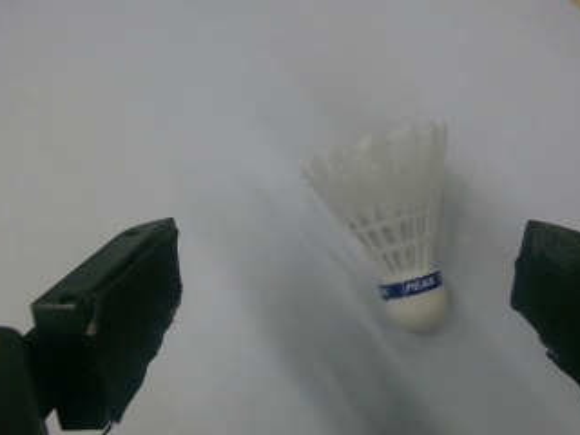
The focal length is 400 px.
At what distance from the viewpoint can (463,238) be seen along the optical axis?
7.24 inches

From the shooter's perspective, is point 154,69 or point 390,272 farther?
point 154,69

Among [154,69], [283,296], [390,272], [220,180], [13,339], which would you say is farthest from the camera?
[154,69]

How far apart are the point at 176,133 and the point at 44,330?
164 millimetres

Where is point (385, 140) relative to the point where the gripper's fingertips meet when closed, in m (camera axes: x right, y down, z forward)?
(0.021, -0.034, 0.028)

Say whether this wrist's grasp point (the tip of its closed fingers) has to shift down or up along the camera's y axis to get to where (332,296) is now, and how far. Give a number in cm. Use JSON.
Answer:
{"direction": "down", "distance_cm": 2.9}

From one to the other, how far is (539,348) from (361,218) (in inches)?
3.86

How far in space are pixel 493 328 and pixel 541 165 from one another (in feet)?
0.291

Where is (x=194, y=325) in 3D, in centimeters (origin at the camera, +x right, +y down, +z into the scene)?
(-4.2, 4.8, 17.6)

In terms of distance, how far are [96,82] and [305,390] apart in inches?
7.83

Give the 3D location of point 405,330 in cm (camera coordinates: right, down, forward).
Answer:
(5.0, 5.0, 17.0)

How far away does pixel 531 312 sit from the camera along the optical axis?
0.264ft

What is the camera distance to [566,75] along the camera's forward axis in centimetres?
21.4

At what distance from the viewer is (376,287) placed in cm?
17.8

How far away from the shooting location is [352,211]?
15.4cm

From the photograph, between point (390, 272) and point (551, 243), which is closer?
point (551, 243)

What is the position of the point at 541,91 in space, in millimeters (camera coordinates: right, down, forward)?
(139, -70, 211)

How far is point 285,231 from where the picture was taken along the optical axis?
0.190 meters

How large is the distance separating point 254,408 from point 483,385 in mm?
96

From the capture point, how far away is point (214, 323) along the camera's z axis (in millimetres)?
176

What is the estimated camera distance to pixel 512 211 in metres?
0.187

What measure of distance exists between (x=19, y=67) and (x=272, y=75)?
148 mm

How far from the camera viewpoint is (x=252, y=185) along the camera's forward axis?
19.9 centimetres

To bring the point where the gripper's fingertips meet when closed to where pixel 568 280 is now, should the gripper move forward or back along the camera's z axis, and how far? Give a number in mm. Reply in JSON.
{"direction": "back", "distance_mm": 42}

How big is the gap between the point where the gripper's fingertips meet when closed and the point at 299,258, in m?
0.074

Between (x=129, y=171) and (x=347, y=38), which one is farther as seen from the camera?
(x=347, y=38)

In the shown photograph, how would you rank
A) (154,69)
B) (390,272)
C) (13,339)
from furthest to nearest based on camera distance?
(154,69)
(390,272)
(13,339)
